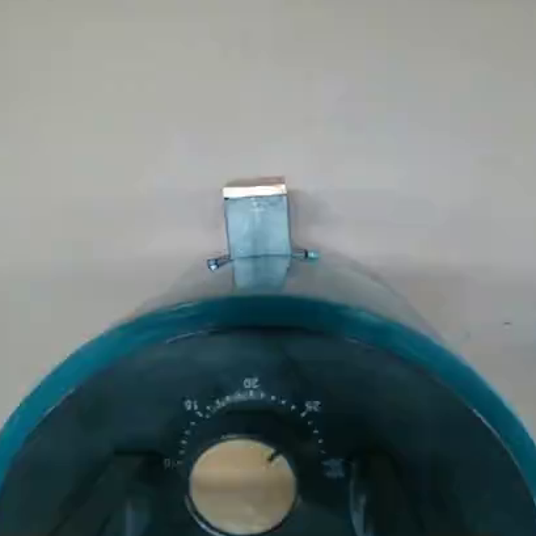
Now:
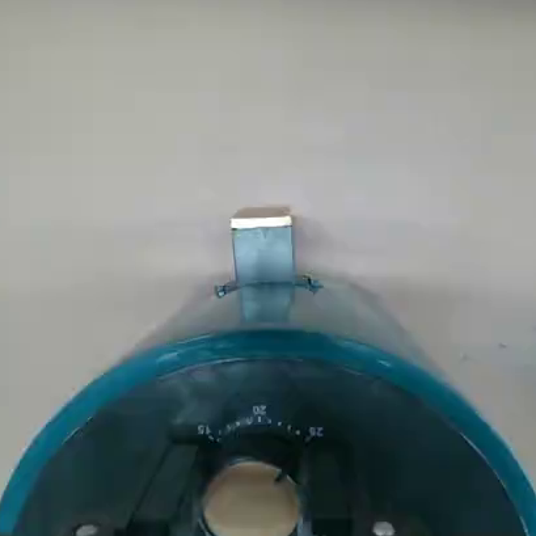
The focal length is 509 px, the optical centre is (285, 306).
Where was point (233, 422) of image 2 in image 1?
[223, 397]
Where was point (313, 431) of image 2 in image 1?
[310, 406]
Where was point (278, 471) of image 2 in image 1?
[271, 449]
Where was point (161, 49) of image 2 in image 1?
[148, 11]
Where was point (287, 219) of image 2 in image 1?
[282, 188]
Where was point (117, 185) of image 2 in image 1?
[103, 157]
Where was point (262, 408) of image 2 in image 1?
[254, 381]
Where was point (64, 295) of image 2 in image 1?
[49, 273]
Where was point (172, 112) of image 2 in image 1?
[160, 79]
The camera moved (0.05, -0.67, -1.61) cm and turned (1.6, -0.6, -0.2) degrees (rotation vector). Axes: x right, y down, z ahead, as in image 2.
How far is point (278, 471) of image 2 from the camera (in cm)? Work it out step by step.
Same point in image 1: (271, 449)
Lens distortion: small
Without the rotation = (271, 449) rotated by (-1.6, 0.6, 0.2) degrees = (276, 464)
Parallax in y = 464 - 471 = -7 px, too small to triangulate
Estimated depth ≈ 15.4 cm
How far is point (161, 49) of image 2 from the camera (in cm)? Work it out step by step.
Same point in image 1: (148, 11)
Lens distortion: small
Without the rotation = (148, 11) rotated by (-1.6, 0.6, 0.2) degrees = (157, 30)
Parallax in y = 30 - 49 = -19 px
Pixels from centre = 30 - 306 = -276 px
Depth = (focal length * move down - pixels from centre * move ahead) / parallax = (509 * (-0.67) - (-276) * (-1.61)) / (-19) = (-341.03 - 444.36) / (-19) = -785.39 / (-19) = 41.3 cm
